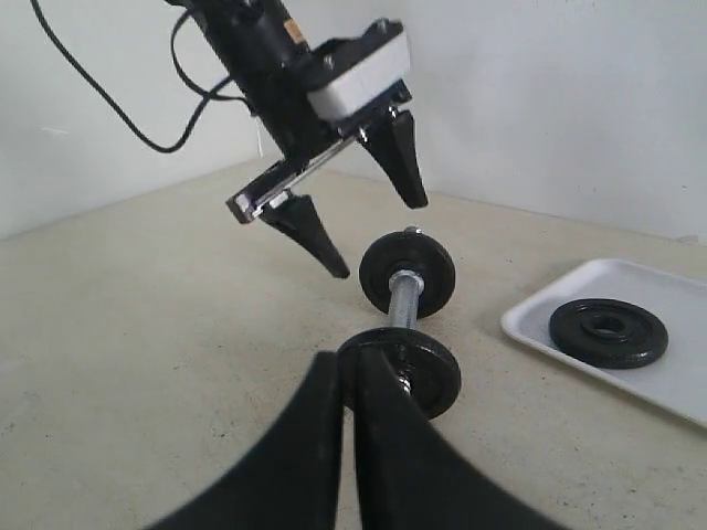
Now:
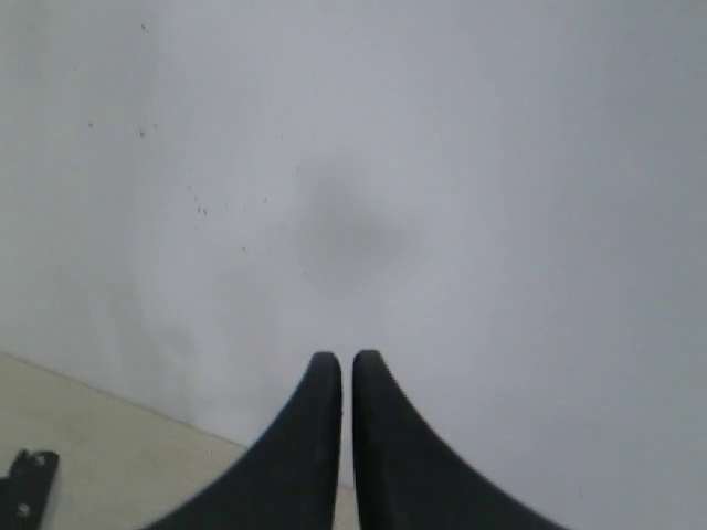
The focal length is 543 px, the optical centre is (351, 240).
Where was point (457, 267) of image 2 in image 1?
out of view
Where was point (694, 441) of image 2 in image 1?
out of view
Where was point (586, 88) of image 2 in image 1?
out of view
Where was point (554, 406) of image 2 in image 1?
out of view
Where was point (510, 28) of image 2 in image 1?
out of view
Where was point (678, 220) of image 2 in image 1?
out of view
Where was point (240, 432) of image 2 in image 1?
[523, 197]
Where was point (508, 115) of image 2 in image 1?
out of view
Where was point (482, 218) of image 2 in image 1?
out of view
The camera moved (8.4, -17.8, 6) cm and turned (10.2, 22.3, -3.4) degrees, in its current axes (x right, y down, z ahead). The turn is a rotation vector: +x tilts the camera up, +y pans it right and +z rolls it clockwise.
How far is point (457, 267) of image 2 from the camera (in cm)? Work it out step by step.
Match in image 1: out of view, so can't triangulate
Depth ~ 57.8 cm
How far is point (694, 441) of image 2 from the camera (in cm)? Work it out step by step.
Match in image 1: out of view, so can't triangulate
Depth ~ 51.1 cm
